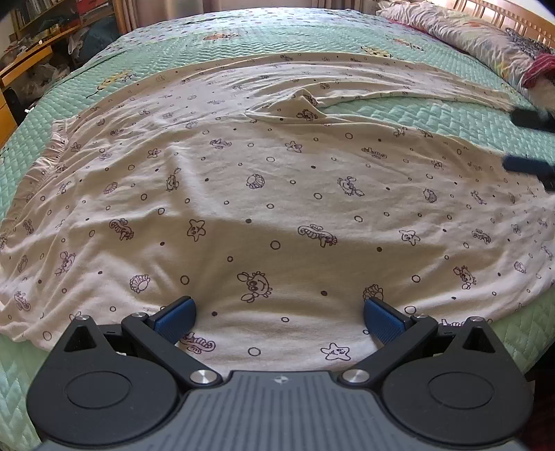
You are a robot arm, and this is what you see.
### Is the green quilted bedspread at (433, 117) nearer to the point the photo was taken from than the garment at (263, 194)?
No

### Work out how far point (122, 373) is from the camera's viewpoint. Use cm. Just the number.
5.4

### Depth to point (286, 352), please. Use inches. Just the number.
4.6

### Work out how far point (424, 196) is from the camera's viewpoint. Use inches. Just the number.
7.1

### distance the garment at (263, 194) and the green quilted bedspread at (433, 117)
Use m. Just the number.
0.265

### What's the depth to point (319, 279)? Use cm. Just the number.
14.0

